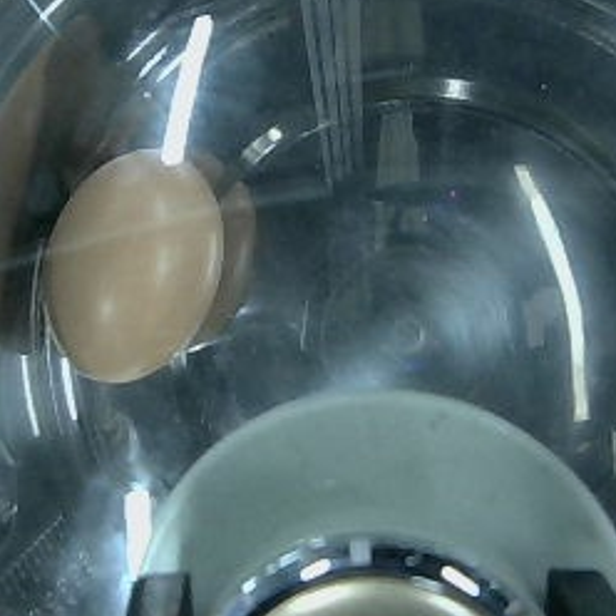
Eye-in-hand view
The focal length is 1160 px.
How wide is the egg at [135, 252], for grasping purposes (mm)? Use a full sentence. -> The width of the egg at [135, 252] is 42 millimeters.
